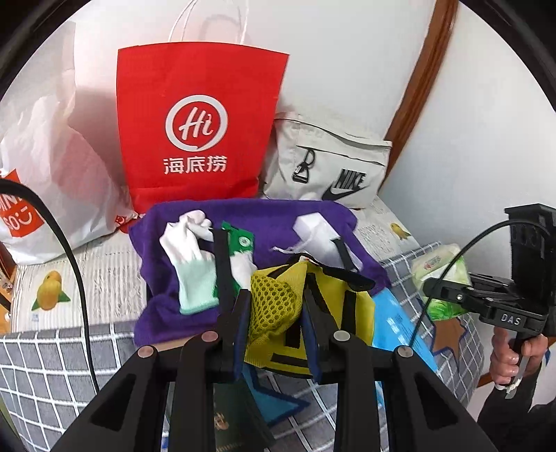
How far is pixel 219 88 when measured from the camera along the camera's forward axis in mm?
214

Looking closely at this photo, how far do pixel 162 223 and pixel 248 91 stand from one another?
0.729ft

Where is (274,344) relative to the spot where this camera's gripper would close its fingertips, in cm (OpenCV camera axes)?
(0.0, 1.9, -2.7)

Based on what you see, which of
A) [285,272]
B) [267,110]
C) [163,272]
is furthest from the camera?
[267,110]

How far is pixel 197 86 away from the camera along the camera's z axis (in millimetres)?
202

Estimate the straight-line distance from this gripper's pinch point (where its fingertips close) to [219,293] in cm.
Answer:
12.6

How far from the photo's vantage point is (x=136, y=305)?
0.220 metres

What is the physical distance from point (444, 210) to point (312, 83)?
523 millimetres

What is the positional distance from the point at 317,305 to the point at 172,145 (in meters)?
0.276

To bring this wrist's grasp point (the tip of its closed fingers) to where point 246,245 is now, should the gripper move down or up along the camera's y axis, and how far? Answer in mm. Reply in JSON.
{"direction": "up", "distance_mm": 29}

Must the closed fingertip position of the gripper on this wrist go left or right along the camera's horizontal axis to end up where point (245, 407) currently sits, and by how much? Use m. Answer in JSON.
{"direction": "left", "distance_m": 0.023}

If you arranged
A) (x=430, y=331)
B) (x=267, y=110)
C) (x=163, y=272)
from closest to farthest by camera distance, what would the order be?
(x=163, y=272)
(x=267, y=110)
(x=430, y=331)

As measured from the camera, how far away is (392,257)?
0.383 meters

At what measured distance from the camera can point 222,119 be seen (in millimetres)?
249

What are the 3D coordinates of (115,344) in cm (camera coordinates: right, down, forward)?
(-17.5, 11.4, 16.6)

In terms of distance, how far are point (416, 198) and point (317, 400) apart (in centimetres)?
66.2

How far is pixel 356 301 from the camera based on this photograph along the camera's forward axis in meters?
0.139

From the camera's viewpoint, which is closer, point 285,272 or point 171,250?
point 285,272

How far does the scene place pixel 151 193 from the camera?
29.7 centimetres

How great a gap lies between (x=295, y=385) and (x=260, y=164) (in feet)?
1.051

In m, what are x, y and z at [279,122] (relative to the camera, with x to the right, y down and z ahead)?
(0.010, -0.211, 0.337)

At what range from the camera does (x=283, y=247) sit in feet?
1.113

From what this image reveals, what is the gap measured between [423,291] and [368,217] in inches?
14.13

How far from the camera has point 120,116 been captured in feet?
0.610

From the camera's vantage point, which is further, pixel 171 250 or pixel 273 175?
pixel 273 175

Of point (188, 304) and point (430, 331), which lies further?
point (430, 331)

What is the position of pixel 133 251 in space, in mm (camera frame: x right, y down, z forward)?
(-208, 15, 267)
